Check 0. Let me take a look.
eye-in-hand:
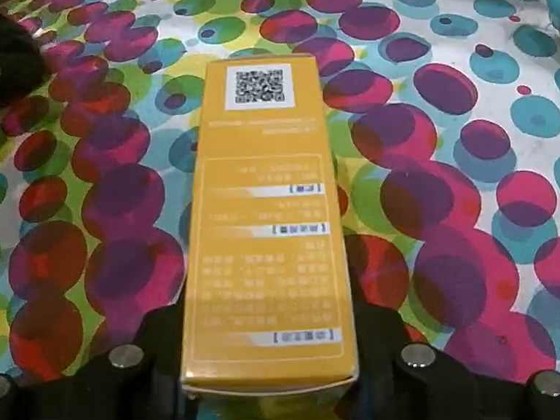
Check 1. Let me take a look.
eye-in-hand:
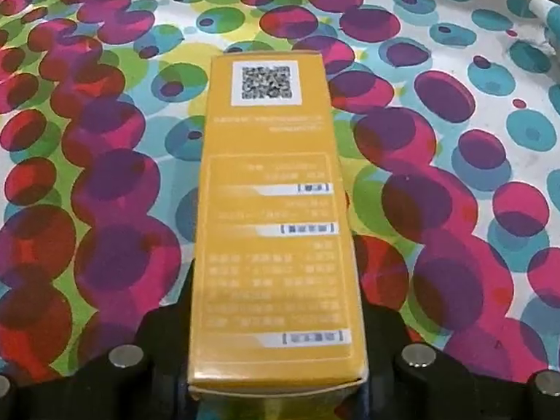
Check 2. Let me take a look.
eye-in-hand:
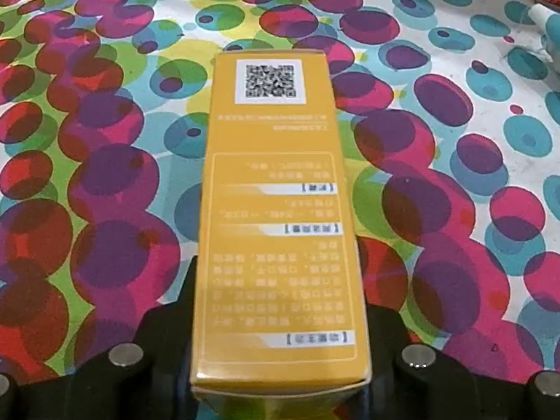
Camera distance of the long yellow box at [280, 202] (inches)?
3.5 inches
